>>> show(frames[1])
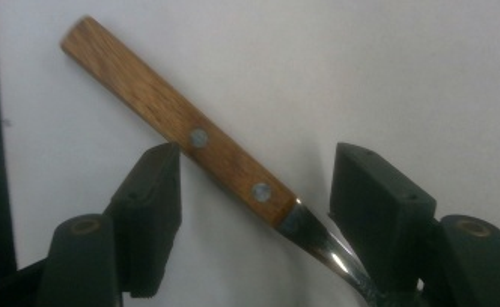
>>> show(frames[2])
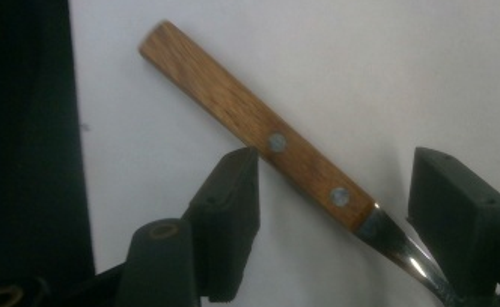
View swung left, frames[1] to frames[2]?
yes

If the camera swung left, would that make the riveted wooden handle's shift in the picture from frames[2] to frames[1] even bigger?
no

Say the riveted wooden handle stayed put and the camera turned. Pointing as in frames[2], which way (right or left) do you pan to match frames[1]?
right

